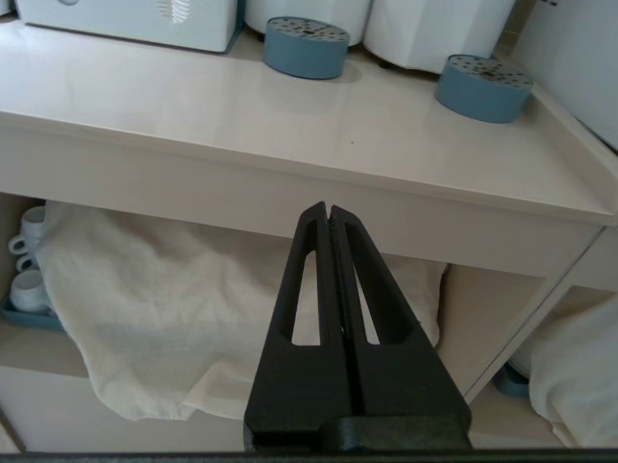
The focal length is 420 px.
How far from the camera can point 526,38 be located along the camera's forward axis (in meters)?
0.723

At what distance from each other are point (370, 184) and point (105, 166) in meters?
0.266

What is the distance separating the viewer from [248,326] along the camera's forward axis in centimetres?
70.4

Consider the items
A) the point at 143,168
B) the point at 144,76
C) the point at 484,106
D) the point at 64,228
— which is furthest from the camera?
the point at 64,228

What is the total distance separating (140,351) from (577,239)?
2.203 ft

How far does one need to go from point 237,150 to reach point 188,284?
0.355 metres

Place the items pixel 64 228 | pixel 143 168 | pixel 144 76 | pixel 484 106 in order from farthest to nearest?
pixel 64 228 > pixel 484 106 > pixel 144 76 > pixel 143 168

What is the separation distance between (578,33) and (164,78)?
22.68 inches

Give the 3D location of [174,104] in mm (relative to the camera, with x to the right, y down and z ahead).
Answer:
(-145, -137, 449)

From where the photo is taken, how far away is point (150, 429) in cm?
80.5

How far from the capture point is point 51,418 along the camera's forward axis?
0.802 m

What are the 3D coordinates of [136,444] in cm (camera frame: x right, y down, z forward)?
(-35.8, 44.4, 85.1)

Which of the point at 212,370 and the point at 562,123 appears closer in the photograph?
the point at 562,123

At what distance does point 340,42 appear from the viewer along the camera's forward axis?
0.567 metres

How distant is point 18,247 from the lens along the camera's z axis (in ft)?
2.428

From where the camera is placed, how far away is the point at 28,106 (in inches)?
15.46

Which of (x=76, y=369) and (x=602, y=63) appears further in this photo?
(x=76, y=369)

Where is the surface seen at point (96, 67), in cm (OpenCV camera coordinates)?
(-25.2, -19.4, 48.8)

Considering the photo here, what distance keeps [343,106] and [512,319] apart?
0.356 m

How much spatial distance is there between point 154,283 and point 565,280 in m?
0.592

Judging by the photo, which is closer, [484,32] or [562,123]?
[562,123]

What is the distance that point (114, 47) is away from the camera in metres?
0.544

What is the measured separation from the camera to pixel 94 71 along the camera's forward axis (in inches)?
18.91
